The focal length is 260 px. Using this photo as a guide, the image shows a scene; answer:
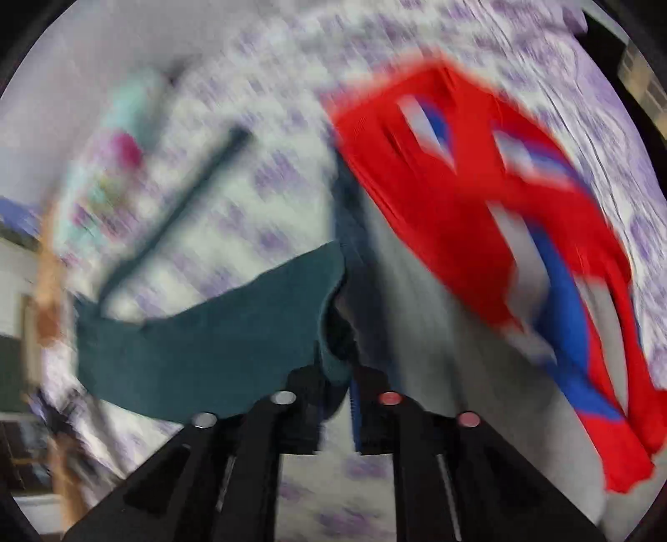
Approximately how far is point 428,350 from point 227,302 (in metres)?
0.205

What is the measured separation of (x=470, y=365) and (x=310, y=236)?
190mm

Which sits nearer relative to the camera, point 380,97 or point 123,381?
point 380,97

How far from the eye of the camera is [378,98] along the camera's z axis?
0.485 ft

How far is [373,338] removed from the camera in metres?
0.216

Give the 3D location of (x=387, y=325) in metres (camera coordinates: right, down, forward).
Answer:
(0.045, 0.037, 0.216)

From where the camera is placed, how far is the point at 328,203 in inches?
9.92

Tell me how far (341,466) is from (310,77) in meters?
0.513

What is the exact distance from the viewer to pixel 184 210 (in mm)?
315

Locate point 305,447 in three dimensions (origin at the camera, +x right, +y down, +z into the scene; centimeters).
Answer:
(-0.9, 5.0, 6.6)

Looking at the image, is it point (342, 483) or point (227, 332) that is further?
point (227, 332)

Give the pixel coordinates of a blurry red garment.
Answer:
[480, 209]

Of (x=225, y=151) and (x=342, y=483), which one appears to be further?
(x=225, y=151)

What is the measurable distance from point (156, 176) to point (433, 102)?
46.6cm

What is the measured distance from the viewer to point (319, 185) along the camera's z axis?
0.259 meters

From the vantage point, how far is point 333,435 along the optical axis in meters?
0.207

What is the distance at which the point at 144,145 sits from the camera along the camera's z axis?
387 mm

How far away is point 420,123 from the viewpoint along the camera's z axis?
0.138m
